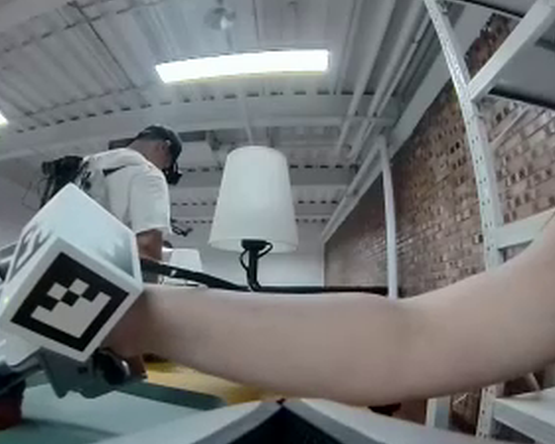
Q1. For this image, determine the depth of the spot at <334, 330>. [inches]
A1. 7.5 in

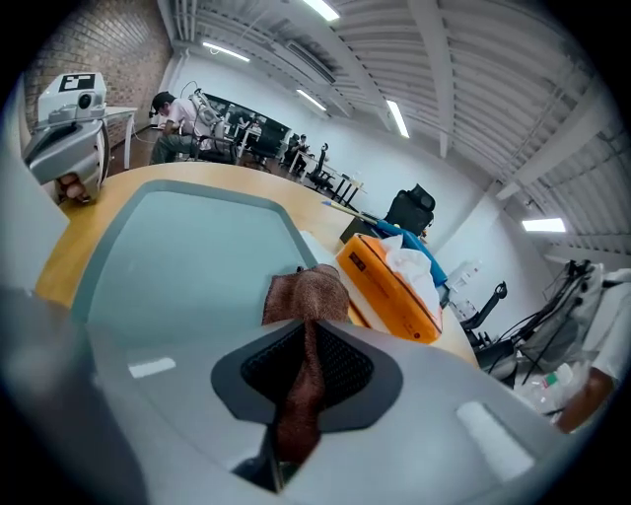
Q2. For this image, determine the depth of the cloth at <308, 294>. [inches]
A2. 4.6 in

